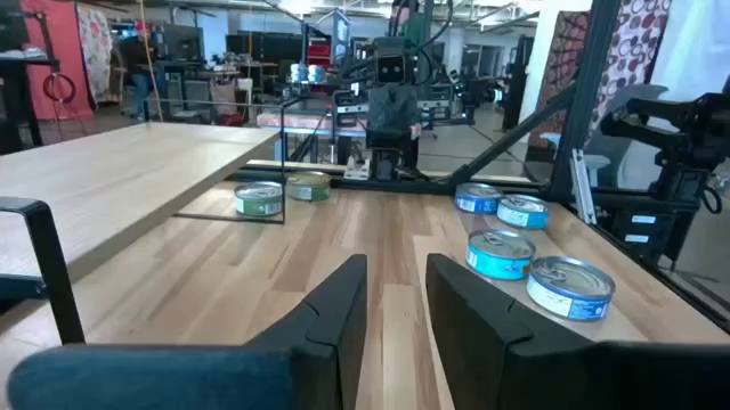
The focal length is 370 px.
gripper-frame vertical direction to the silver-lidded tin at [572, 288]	down
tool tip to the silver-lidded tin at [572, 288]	358 mm
